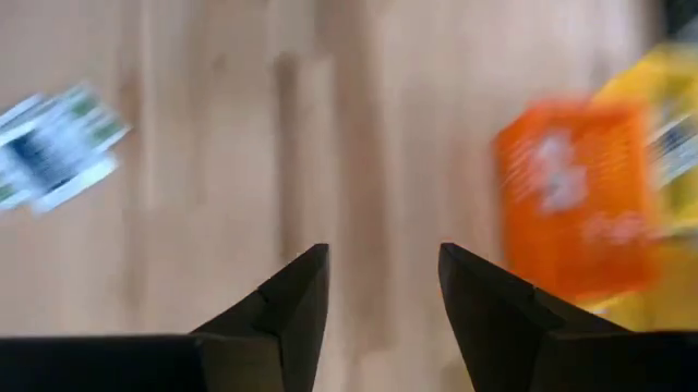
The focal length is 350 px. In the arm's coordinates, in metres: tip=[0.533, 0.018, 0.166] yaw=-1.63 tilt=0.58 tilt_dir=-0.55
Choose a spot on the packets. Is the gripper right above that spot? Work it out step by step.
Packets: at (55, 158)
Going straight down, the gripper lands at: (304, 248)
Offset right in the image ≈ -0.160 m
Offset up in the image ≈ 0.055 m
Image right, in the arm's axes = (cos(yaw), sin(yaw)) = (cos(-1.63), sin(-1.63)) = (-0.059, -0.998)
Image up, in the arm's axes = (-sin(yaw), cos(yaw)) = (0.998, -0.059)
Move = offset right × image right + offset up × image up = -0.160 × (-0.059, -0.998) + 0.055 × (0.998, -0.059) = (0.064, 0.156) m
Target = tip + move = (0.533, 0.018) + (0.064, 0.156) = (0.597, 0.174) m
Length of the move = √(0.064² + 0.156²) = 0.169 m
Lined up (within 0.02 m)? 0.169 ≥ 0.02, so no
